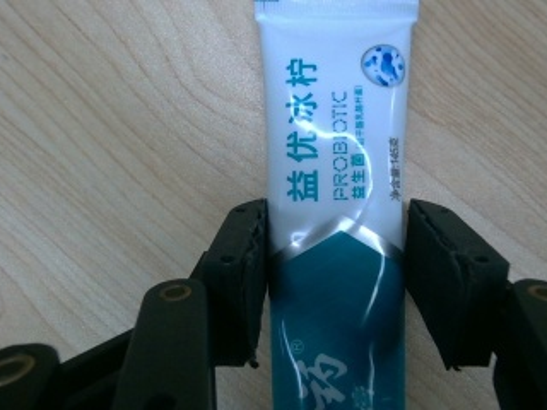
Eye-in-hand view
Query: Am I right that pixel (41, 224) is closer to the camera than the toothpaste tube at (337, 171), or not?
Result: no
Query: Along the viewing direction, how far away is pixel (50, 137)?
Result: 12.1 centimeters
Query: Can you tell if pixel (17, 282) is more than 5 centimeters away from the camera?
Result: yes
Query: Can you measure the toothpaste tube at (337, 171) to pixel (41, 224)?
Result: 9.4 centimeters
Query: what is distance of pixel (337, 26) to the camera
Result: 8.4 centimeters
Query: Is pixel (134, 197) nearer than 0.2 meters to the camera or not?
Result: yes
